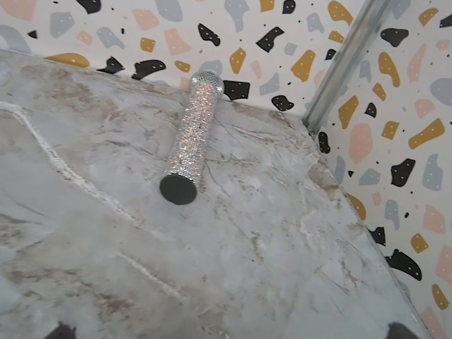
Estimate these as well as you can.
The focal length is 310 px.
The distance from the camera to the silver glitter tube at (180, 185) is 30.2 cm.
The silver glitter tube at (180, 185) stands 4.5 cm high.
